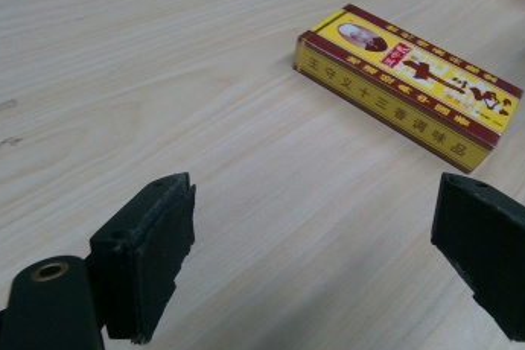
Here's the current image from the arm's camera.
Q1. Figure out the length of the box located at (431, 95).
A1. around 0.118 m

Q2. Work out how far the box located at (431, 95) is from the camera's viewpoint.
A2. around 0.175 m

